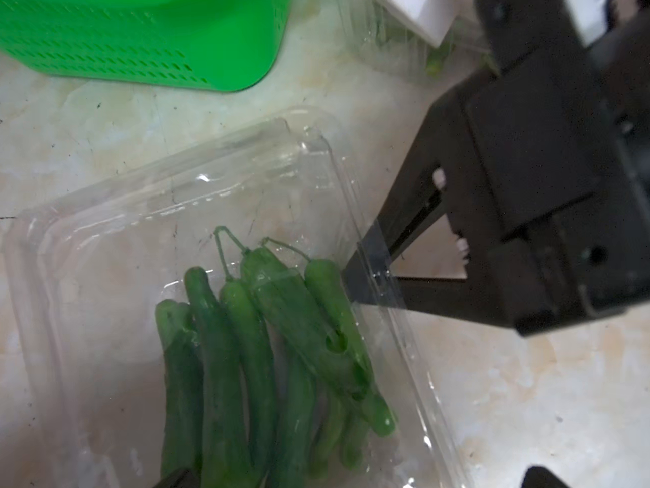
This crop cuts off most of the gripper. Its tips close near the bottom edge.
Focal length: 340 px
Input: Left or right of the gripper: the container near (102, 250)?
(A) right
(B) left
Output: (B) left
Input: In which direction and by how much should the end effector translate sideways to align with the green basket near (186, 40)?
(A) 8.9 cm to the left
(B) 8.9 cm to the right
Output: (A) 8.9 cm to the left
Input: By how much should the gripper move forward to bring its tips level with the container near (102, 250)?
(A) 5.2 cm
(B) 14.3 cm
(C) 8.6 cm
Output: (B) 14.3 cm
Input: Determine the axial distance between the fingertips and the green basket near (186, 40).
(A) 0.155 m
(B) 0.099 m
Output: (A) 0.155 m
